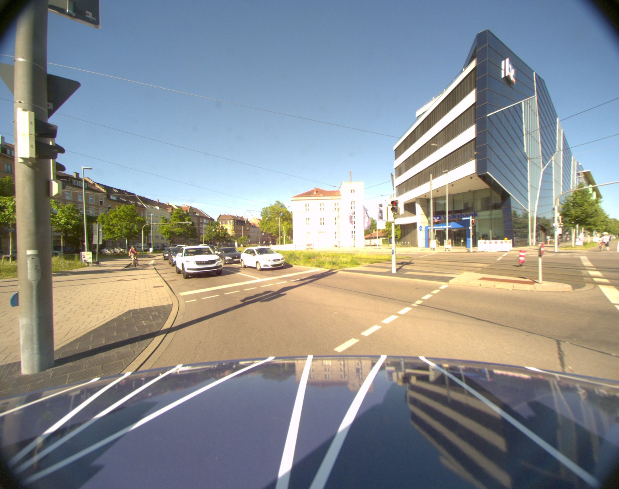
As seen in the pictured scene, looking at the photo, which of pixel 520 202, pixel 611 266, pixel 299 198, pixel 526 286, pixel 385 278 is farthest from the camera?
pixel 299 198

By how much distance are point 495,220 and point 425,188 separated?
12.0m

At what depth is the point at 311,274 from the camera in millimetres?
10977

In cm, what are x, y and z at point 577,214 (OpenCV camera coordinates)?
(2841, -349, 2316)

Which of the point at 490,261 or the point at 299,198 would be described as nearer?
the point at 490,261

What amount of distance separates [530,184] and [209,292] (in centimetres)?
4289

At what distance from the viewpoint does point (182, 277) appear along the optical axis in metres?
12.3

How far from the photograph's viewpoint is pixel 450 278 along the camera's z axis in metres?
8.30

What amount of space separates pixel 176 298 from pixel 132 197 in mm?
84521

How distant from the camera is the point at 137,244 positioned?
218 ft

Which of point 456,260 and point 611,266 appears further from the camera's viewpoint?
point 456,260

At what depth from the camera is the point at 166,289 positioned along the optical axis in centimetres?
865

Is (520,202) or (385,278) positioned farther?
(520,202)

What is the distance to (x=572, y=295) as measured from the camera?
18.3 feet

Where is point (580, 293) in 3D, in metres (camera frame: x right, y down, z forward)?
(7.21, 1.24, 5.81)

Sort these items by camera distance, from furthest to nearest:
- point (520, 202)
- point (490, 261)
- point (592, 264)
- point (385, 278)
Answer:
1. point (520, 202)
2. point (490, 261)
3. point (592, 264)
4. point (385, 278)

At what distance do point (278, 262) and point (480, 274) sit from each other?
982 centimetres

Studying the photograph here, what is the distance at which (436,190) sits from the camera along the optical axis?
102 feet

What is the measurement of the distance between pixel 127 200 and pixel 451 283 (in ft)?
285

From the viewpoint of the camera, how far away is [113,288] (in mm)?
8888

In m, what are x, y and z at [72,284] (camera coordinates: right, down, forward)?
(-10.68, 1.69, 9.73)

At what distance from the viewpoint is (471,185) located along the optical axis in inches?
1121

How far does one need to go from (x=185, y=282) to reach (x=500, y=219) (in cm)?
4157
